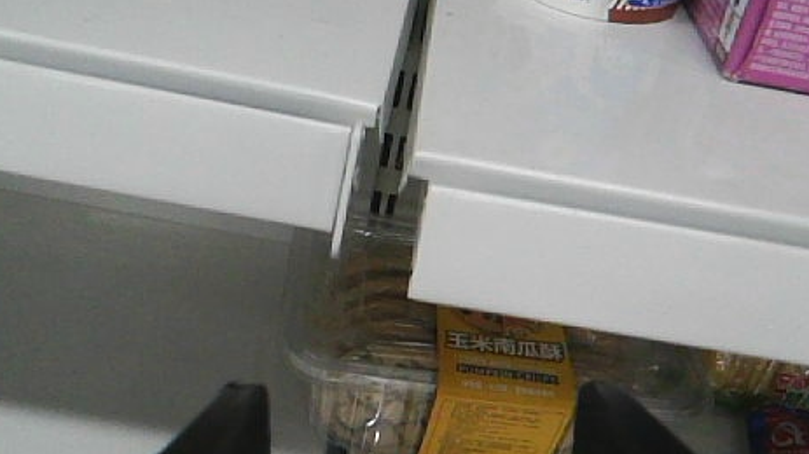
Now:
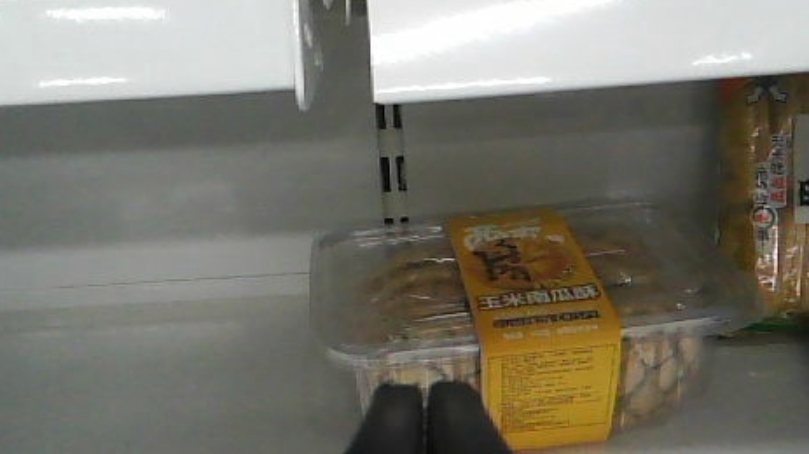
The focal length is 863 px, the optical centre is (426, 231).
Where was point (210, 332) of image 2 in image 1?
[175, 263]
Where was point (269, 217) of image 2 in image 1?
hidden
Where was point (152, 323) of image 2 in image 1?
[119, 237]
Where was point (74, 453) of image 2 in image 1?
[18, 368]
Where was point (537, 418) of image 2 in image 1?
out of view
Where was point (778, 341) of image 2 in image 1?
[714, 412]
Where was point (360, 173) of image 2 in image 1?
hidden
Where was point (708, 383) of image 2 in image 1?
hidden
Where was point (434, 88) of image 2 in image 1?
[472, 298]
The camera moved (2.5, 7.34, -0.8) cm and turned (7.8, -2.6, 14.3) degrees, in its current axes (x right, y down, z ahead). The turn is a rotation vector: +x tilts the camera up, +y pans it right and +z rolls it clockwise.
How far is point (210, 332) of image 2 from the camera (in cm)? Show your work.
Same point in image 1: (175, 263)
Lens distortion: small
With the camera's turn undone = (175, 263) rotated by (-7.8, 2.6, -14.3) degrees = (243, 437)
Disparity in y = 437 - 332 = 105 px
Pixels from centre = 437 - 231 = 206 px
Depth = (focal length × move down - pixels from centre × move ahead) / disparity = (863 × 7.34 - 206 × (-0.8)) / 105 = (6334.42 - (-164.8)) / 105 = 6499.22 / 105 = 61.9 cm
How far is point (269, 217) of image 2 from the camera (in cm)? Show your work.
Same point in image 1: hidden, so can't triangulate
Estimated depth ≈ 64.0 cm
